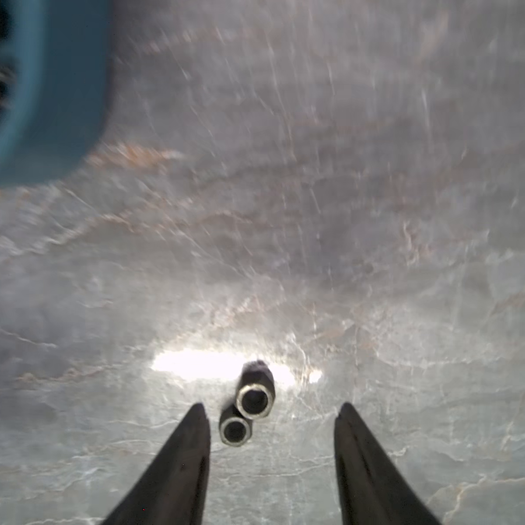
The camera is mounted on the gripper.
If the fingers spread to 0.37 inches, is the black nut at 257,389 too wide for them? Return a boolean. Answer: True
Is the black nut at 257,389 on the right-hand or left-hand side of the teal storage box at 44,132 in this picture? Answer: Right.
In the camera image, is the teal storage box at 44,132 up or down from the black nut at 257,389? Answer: Up.
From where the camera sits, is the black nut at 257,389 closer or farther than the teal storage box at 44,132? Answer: Farther.
